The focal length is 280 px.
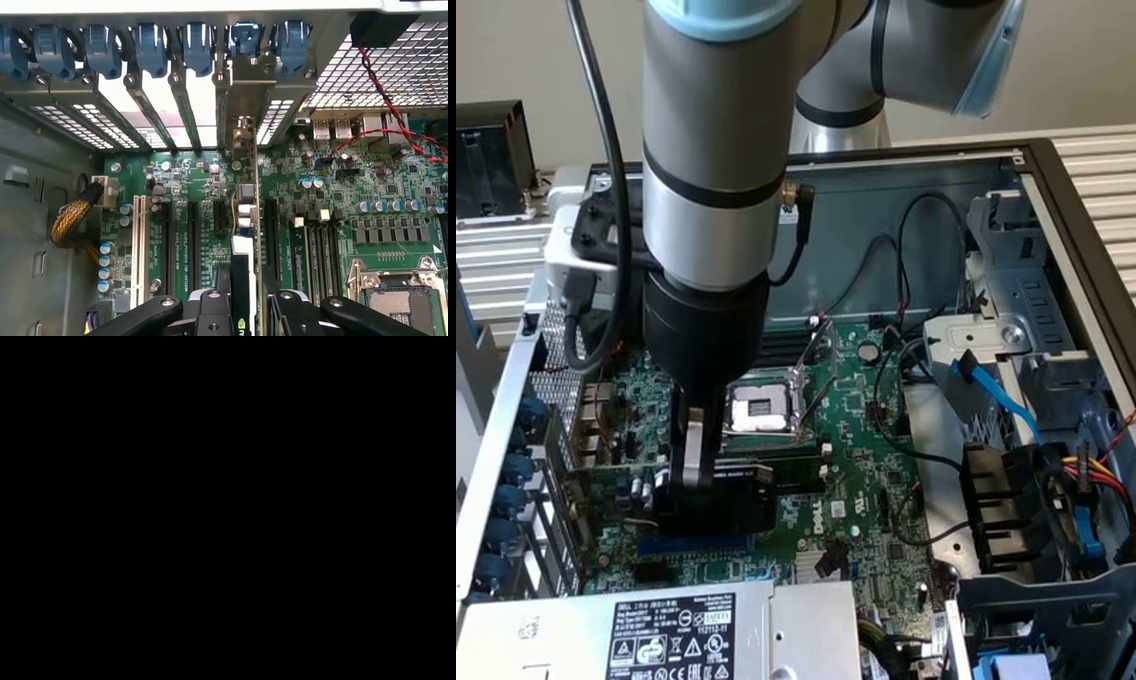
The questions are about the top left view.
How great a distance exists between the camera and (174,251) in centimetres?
21.6

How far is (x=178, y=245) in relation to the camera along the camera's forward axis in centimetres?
21.7

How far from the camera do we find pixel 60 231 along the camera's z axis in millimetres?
155

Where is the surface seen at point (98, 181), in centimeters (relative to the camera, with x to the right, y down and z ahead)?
(-9.2, 0.7, 20.3)

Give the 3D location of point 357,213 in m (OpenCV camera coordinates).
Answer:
(0.109, 0.035, 0.223)

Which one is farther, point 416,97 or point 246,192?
point 416,97

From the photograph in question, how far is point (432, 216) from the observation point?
223mm

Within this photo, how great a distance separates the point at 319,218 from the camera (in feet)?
0.677

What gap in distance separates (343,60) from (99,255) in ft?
0.694

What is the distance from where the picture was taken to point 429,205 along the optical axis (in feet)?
0.738

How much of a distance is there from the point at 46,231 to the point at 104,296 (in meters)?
0.076

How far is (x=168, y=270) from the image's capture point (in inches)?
8.41

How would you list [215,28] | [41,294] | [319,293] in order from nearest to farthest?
[215,28], [41,294], [319,293]

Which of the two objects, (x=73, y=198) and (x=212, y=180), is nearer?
(x=73, y=198)

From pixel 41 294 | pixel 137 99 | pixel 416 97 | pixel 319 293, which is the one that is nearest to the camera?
pixel 137 99

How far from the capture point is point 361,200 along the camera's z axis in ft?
0.740

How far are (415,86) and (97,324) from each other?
0.261 meters

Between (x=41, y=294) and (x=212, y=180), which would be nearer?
(x=41, y=294)

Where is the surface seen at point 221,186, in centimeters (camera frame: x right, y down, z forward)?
(-0.2, 1.3, 22.7)

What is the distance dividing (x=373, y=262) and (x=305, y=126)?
12.1 centimetres

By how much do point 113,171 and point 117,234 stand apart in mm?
51

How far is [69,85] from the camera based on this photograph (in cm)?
12.4
